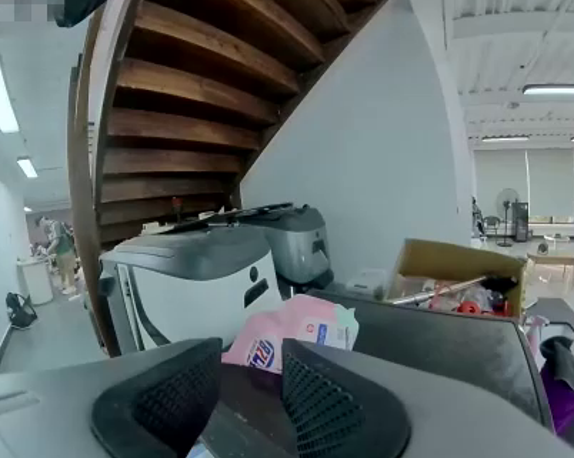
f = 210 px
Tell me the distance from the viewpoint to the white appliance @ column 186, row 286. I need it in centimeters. 51.8 cm.
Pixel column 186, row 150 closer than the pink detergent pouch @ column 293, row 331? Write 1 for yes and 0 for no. 0
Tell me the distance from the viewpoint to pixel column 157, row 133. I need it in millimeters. 1035 mm.
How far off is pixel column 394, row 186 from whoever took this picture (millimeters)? 1324 mm.
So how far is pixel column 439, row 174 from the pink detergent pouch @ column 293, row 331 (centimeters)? 136.2 cm.
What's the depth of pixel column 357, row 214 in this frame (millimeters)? 1476 mm.
